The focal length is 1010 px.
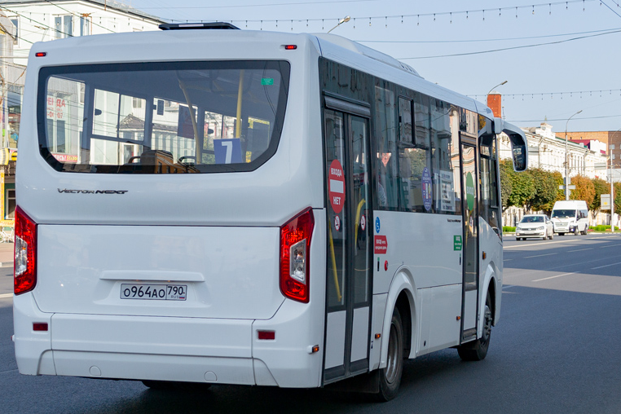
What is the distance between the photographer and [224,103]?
6910 mm

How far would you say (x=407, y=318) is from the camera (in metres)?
8.80

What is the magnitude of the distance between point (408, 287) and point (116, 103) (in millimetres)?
2953

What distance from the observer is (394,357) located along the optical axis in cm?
853

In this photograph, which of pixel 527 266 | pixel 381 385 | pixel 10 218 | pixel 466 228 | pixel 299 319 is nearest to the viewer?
pixel 299 319

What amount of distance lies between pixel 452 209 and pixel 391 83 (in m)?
1.98

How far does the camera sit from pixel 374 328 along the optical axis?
782cm

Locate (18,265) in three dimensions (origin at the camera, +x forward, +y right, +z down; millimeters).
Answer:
(7203, -2106, 420)

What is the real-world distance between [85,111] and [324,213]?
1907mm

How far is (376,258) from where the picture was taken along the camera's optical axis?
7.78 metres

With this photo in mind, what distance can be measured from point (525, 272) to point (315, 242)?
69.7 feet

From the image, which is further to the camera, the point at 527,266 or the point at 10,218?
the point at 10,218

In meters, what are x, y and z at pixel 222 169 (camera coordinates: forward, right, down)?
(6.81, -0.59, -0.26)

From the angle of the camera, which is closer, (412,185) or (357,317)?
(357,317)

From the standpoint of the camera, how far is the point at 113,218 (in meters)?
6.94

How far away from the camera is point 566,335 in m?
13.7

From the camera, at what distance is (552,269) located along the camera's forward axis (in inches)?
1142

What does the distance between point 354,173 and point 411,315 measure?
1.86m

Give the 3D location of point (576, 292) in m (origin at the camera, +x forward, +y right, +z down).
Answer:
(20.90, 5.46, 1.75)

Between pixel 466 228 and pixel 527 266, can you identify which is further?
pixel 527 266

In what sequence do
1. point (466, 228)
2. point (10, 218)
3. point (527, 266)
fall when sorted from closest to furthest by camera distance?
point (466, 228)
point (527, 266)
point (10, 218)

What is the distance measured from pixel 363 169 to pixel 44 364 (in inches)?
107

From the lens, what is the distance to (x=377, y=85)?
815 cm
